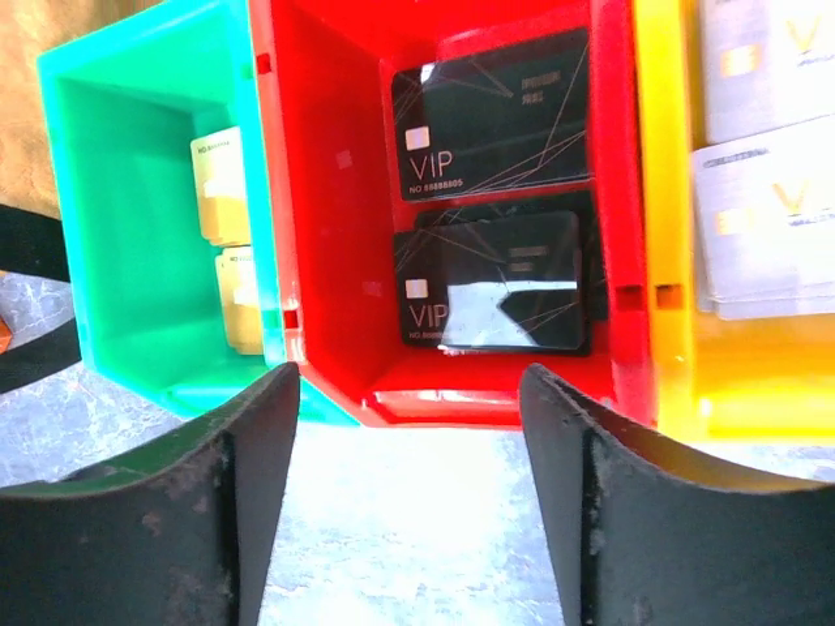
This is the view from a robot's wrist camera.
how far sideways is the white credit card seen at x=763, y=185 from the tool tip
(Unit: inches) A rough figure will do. right 5
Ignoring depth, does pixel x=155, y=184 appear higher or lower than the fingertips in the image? higher
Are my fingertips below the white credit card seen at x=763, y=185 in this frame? yes
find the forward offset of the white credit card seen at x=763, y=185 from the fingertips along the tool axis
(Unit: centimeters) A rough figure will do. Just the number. 6
